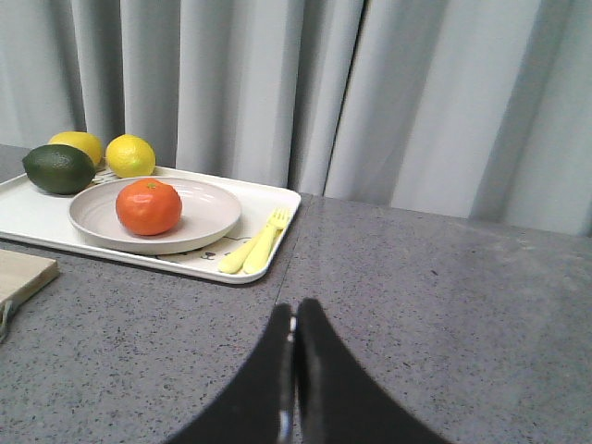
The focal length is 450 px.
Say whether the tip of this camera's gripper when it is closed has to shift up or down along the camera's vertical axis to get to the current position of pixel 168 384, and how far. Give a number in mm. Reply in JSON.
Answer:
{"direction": "down", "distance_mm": 92}

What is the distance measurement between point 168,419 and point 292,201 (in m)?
0.411

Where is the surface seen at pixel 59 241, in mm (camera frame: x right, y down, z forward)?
(-250, 31, 477)

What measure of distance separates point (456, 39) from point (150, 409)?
0.583 meters

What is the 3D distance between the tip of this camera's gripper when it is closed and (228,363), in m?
0.257

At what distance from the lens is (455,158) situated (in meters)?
0.684

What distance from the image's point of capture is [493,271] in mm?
546

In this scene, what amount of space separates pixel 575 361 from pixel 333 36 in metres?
0.489

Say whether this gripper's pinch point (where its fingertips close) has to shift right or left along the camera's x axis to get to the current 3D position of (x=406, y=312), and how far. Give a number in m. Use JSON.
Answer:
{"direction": "right", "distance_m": 0.105}

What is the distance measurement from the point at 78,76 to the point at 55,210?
28.0 centimetres

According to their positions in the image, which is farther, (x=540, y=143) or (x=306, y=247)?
(x=540, y=143)

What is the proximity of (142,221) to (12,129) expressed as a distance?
435 millimetres

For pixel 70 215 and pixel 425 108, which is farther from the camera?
pixel 425 108

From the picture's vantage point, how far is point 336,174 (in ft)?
2.351

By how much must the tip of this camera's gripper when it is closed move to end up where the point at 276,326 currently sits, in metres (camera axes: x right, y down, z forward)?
(-0.006, -0.007, -0.019)

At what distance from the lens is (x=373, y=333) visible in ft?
1.338

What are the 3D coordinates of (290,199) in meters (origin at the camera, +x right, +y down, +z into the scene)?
(-0.012, -0.019, 0.681)

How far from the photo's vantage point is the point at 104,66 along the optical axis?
726mm

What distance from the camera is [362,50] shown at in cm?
64.5

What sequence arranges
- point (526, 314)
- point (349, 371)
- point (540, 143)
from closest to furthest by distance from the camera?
1. point (349, 371)
2. point (526, 314)
3. point (540, 143)

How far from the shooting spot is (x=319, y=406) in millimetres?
70

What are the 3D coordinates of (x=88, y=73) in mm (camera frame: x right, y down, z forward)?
(-329, -216, 714)

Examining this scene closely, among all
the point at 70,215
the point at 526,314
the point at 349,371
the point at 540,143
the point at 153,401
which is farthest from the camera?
the point at 540,143

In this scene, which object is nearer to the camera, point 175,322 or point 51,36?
point 175,322

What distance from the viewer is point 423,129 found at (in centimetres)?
68.6

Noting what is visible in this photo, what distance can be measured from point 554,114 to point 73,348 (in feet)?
2.134

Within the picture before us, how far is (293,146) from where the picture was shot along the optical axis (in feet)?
2.408
